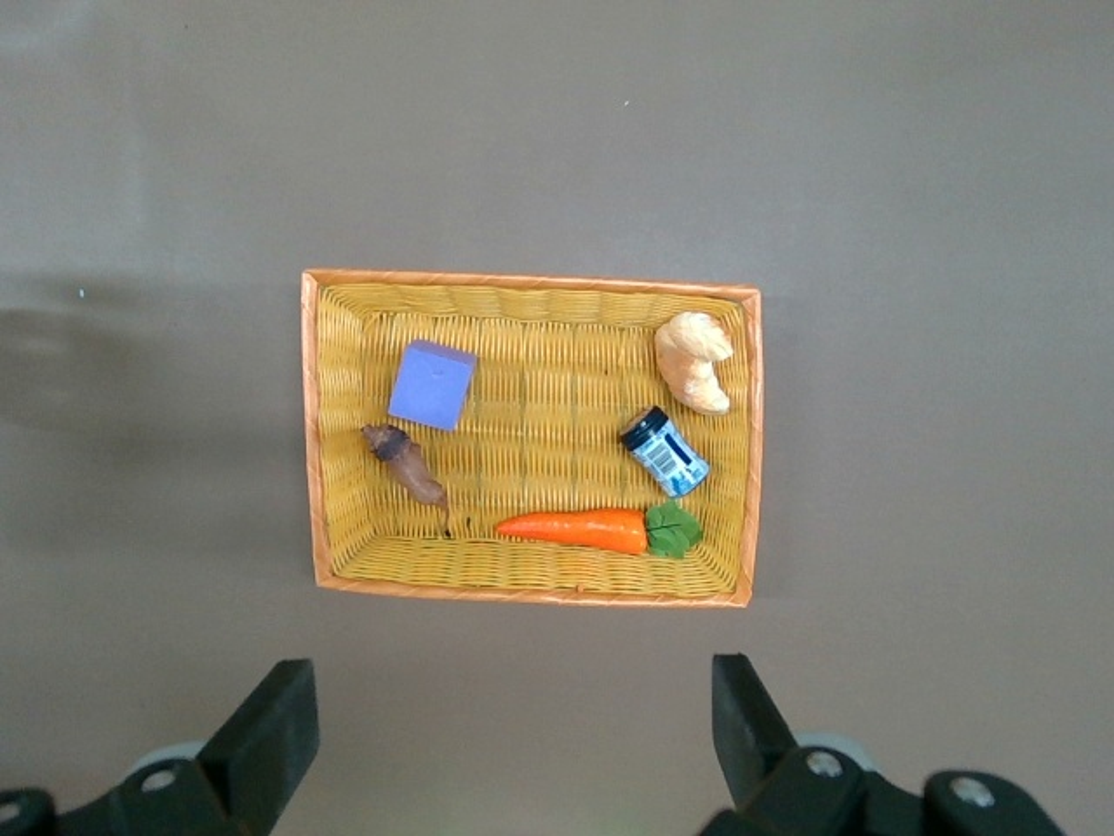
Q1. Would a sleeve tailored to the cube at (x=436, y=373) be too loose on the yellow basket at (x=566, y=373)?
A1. no

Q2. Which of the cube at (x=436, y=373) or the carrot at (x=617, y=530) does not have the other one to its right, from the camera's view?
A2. the carrot

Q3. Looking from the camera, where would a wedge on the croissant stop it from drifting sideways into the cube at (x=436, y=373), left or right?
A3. left

